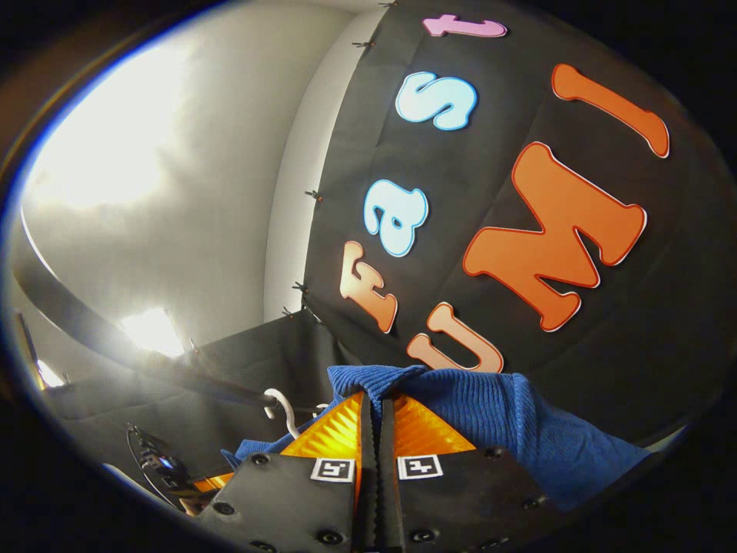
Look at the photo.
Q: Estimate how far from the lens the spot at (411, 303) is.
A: About 28.1 inches
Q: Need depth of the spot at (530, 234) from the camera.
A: About 16.7 inches
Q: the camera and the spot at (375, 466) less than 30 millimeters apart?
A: No
